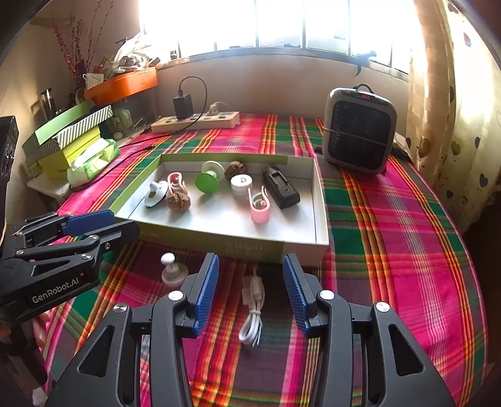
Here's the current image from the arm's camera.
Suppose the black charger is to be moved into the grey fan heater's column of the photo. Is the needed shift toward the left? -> no
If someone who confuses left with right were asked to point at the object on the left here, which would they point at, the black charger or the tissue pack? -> the black charger
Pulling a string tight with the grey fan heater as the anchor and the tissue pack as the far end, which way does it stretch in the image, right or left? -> left
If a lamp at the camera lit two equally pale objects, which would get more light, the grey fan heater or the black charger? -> the grey fan heater
